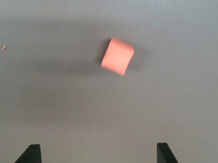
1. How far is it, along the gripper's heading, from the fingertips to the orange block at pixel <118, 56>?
31.7cm more.
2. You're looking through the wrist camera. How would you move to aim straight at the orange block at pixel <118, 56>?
Jog 2.7cm right and 6.7cm up.
